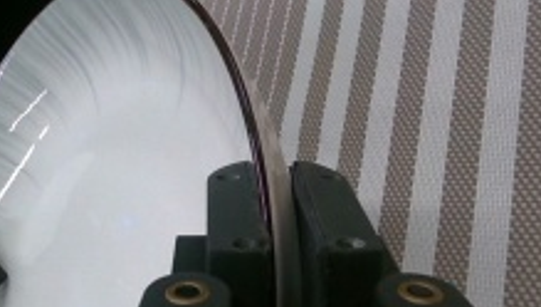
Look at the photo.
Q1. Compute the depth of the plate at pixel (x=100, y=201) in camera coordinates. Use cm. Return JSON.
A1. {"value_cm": 17.6}

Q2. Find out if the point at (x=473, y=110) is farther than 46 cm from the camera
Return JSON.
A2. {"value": false}

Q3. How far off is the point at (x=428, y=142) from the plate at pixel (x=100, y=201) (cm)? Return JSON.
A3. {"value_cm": 11.7}

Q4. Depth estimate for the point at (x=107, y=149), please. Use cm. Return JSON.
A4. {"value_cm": 17.7}

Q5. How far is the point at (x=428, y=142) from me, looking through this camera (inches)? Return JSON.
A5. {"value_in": 7.8}

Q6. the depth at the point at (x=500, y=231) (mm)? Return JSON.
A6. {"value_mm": 171}

